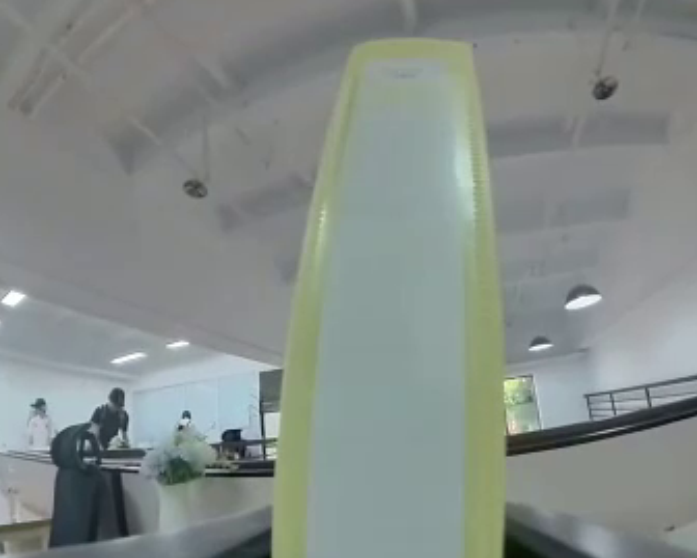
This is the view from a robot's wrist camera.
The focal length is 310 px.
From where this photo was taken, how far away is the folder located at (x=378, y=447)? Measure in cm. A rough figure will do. Approx. 5cm
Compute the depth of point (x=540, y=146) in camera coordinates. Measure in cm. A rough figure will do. Approx. 287cm
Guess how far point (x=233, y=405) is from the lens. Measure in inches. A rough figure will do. Approx. 211in
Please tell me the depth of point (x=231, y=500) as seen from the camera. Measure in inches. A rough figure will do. Approx. 26in
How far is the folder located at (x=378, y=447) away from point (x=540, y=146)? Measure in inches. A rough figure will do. Approx. 147in
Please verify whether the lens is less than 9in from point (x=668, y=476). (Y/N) N
